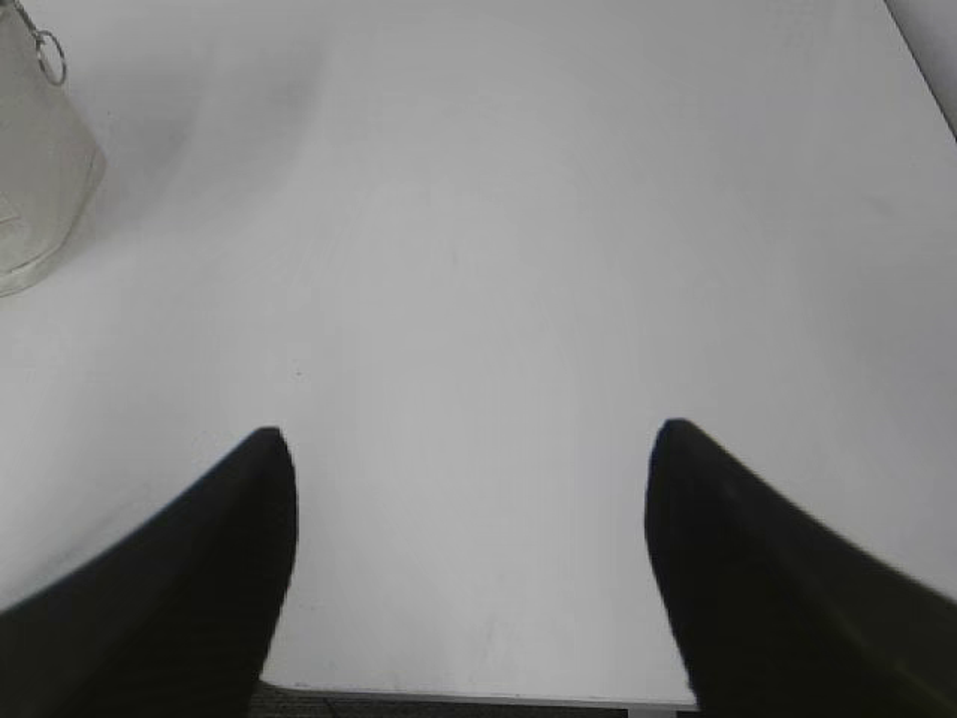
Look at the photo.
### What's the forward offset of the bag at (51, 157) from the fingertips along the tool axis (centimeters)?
Close to 28.5 cm.

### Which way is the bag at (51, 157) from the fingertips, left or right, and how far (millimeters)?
I'd say 210 mm to the left.

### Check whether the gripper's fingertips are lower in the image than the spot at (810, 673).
No.

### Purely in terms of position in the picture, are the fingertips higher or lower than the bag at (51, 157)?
The fingertips are lower in the picture.

